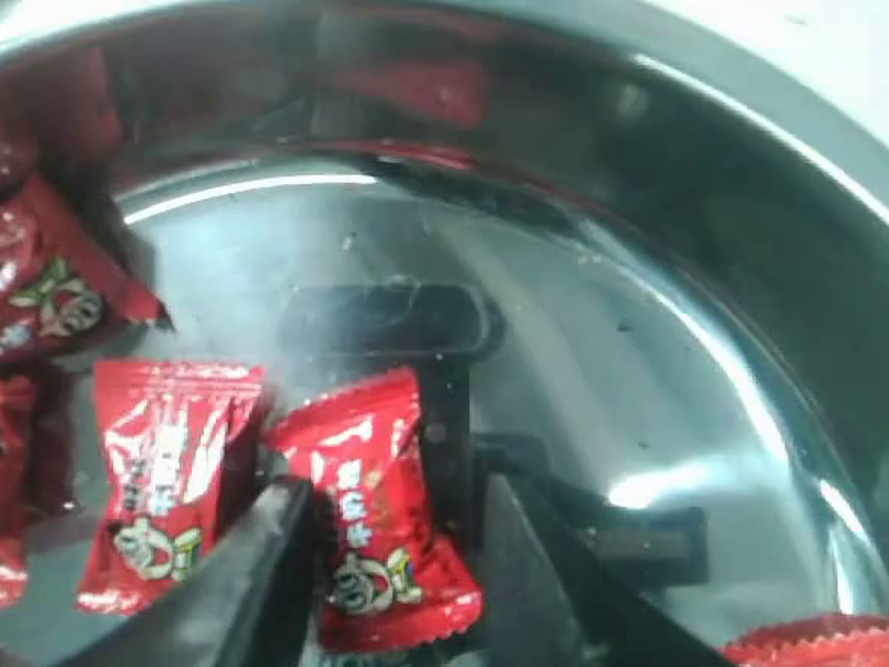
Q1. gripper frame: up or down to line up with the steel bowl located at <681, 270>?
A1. Up.

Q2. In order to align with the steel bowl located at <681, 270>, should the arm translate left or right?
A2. right

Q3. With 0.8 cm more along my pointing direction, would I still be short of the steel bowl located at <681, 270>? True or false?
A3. True.

